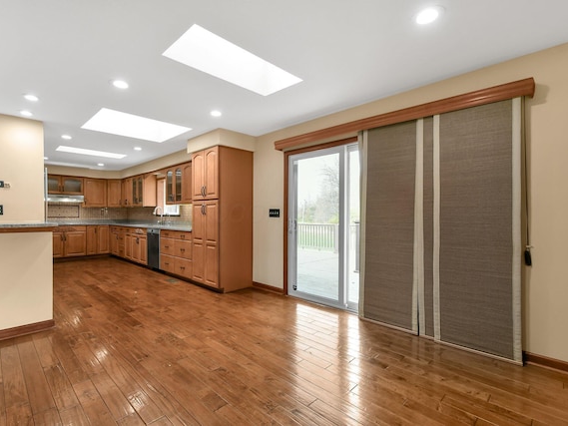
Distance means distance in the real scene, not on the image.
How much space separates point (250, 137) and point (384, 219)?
2.63 meters

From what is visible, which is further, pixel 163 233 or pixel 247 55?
pixel 163 233

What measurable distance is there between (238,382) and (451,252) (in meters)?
2.17

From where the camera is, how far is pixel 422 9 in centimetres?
177

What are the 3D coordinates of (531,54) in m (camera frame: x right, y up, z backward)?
(2.02, 1.30, -2.34)

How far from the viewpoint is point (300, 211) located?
4.11m

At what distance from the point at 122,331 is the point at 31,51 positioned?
2.61 metres

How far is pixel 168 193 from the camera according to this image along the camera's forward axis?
20.1 feet

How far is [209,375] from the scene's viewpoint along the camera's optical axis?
207 centimetres

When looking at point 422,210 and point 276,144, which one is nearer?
point 422,210

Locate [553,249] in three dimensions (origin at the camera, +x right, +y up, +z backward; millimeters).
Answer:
(2112, -290, -2248)

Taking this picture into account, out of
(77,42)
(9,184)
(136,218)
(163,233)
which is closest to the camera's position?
(77,42)

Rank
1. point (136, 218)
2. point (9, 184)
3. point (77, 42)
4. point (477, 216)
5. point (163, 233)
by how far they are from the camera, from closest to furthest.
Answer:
point (77, 42), point (477, 216), point (9, 184), point (163, 233), point (136, 218)

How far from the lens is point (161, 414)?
165cm

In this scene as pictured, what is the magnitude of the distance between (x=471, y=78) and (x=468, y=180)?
0.94 m

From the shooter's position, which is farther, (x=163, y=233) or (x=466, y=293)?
(x=163, y=233)

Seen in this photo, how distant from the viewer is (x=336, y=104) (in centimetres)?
331

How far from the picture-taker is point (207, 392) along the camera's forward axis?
1872 millimetres

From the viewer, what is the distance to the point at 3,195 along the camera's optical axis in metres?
3.13

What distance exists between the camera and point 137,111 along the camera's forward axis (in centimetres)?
341

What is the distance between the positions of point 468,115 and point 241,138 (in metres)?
3.07

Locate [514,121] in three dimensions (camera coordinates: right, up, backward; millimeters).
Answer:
(1890, 755, -2343)

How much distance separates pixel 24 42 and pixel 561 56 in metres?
4.08
